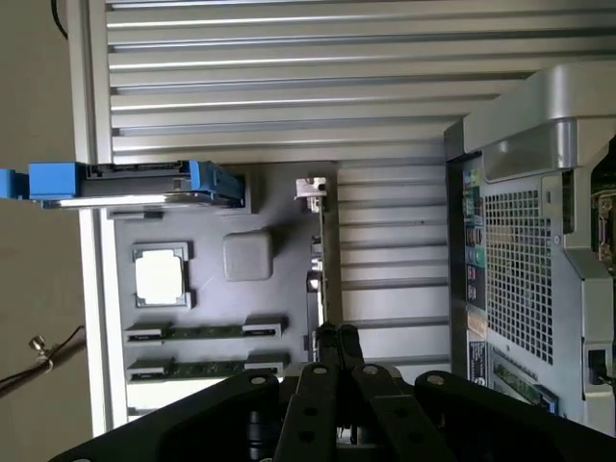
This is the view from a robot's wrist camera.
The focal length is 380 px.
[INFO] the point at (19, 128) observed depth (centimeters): 124.0
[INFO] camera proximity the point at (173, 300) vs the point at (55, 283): point at (173, 300)
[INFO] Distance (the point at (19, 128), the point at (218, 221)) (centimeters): 128.9
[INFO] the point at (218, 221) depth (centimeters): 35.3
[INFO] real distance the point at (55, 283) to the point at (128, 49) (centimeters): 116.1
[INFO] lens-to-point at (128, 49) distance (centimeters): 36.2
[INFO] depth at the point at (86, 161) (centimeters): 36.5
